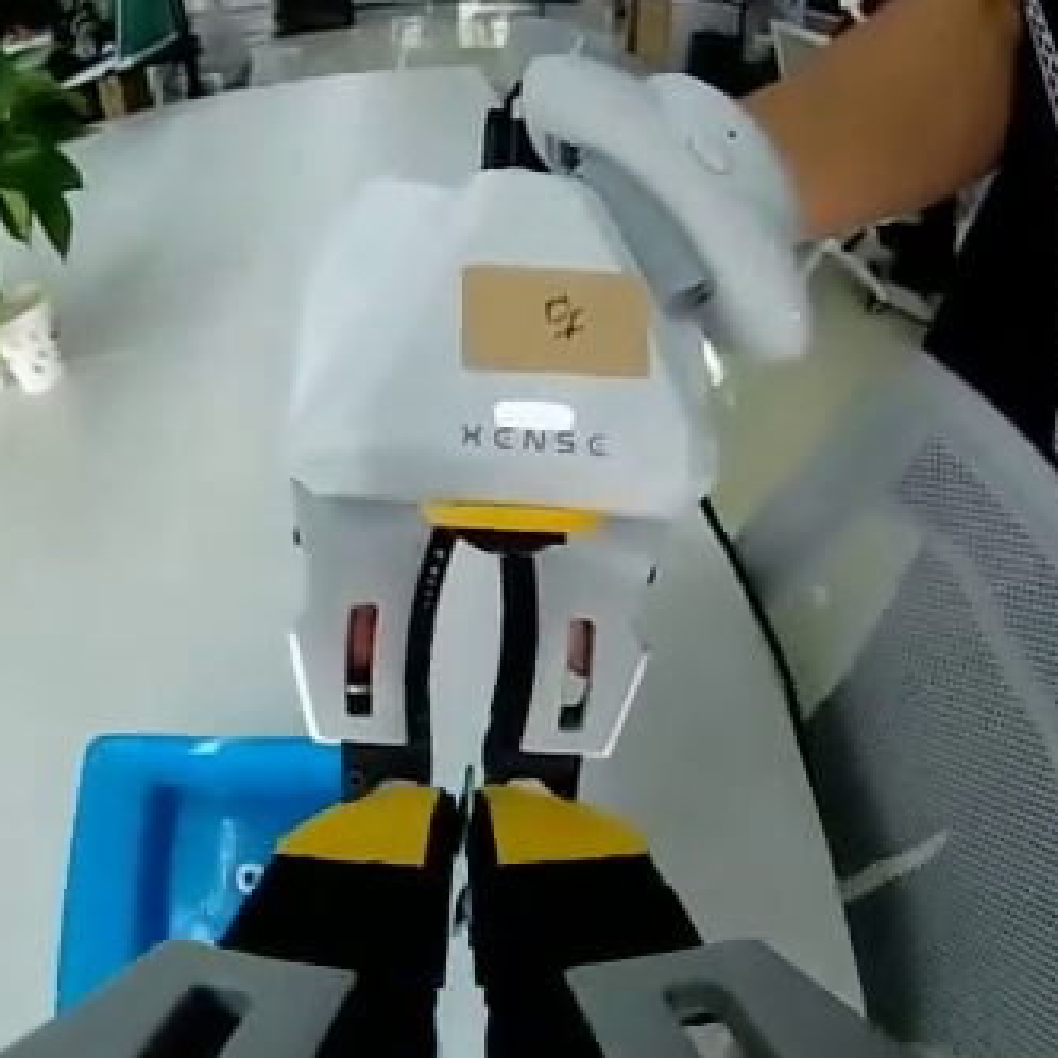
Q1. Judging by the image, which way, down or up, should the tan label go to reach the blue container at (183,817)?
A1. Down

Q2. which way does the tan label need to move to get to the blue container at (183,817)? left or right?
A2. Left

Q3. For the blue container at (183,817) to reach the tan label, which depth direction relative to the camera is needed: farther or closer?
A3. Closer

